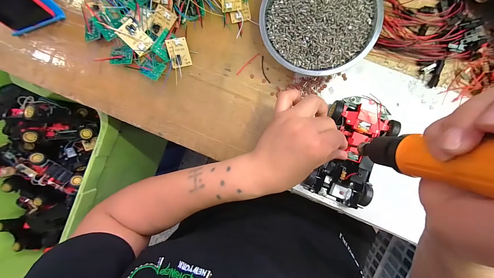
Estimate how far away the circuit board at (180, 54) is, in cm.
31.4
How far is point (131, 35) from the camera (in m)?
0.296
